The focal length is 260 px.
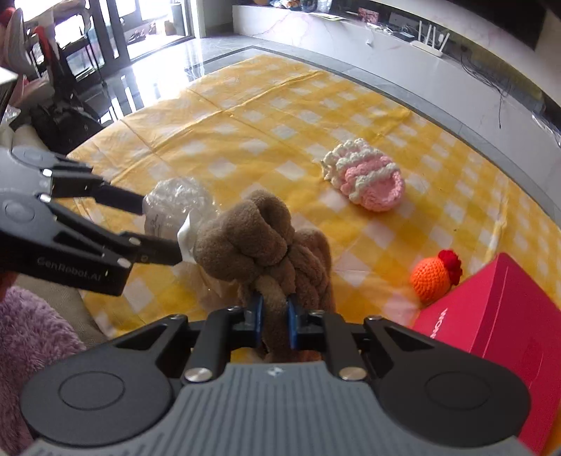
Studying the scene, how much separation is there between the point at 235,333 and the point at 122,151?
1.241ft

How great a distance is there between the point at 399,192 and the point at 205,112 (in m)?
0.321

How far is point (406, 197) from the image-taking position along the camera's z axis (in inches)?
11.67

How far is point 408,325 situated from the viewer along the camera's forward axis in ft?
0.714

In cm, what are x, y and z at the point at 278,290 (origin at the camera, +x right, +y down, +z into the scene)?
(0.1, 2.7, 13.1)

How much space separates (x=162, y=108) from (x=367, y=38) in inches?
58.57

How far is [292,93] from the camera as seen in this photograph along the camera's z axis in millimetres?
421

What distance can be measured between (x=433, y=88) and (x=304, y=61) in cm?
83.3

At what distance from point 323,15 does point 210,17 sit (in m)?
1.119

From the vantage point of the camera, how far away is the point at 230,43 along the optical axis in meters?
1.676

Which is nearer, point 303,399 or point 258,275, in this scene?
point 303,399

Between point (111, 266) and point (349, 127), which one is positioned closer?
point (111, 266)

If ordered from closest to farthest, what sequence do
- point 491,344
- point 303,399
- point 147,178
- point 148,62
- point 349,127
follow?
point 303,399
point 491,344
point 147,178
point 349,127
point 148,62

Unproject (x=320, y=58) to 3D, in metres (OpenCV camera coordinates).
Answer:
(0.295, -1.208, 1.472)

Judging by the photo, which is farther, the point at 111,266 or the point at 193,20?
the point at 193,20

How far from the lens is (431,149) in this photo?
351 millimetres

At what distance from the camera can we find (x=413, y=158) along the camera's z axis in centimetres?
33.5

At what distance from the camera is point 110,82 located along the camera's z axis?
4.804ft

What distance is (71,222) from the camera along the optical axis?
4.34 inches

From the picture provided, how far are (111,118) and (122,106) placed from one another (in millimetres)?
99

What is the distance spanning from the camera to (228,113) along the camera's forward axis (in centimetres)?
38.5

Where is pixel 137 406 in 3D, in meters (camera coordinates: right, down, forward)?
(-0.029, 0.036, 0.041)

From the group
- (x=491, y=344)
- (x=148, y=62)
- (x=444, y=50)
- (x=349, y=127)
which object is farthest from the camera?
(x=148, y=62)
